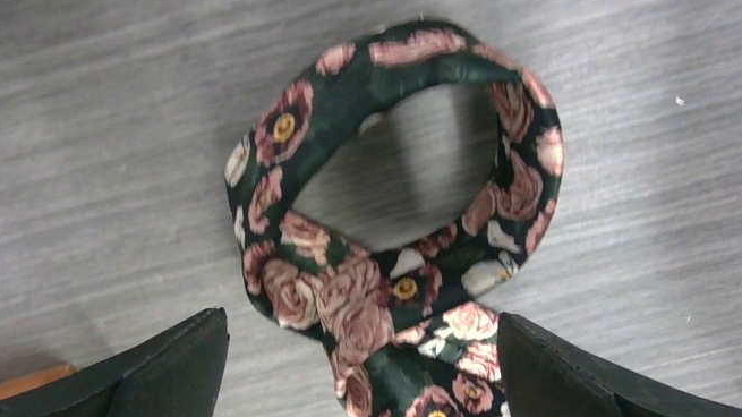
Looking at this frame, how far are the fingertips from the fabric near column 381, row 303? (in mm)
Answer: 9 millimetres
